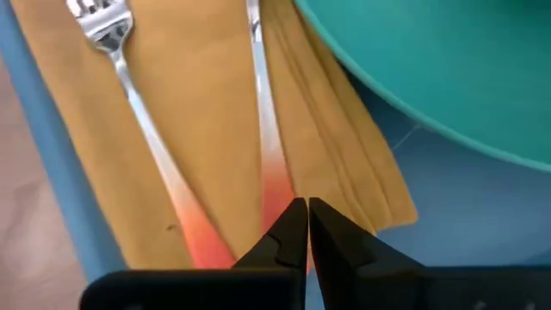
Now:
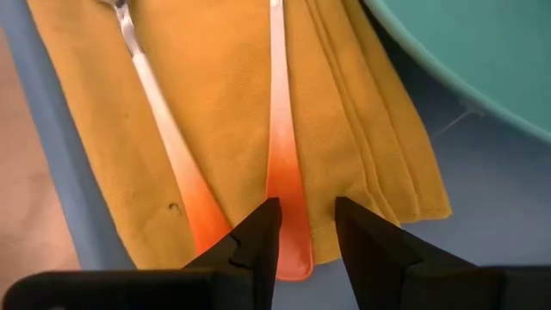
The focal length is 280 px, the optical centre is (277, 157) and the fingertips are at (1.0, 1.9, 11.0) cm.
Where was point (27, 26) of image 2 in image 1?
[32, 70]
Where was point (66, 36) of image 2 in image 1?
[68, 82]
